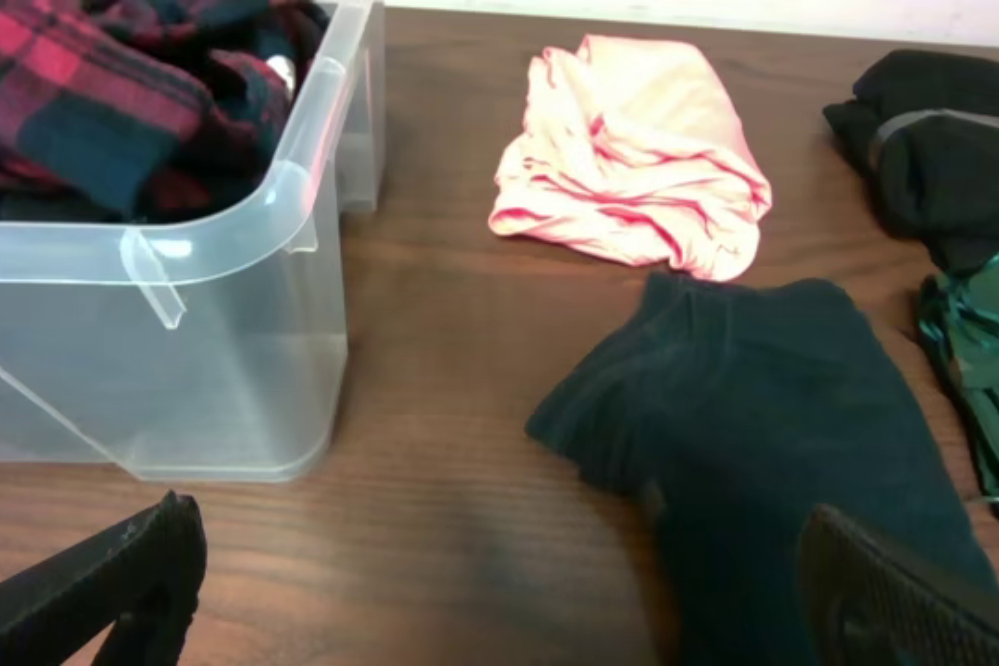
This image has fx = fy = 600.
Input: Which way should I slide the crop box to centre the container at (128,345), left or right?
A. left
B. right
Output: A
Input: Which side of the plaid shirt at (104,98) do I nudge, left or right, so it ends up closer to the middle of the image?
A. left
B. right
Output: A
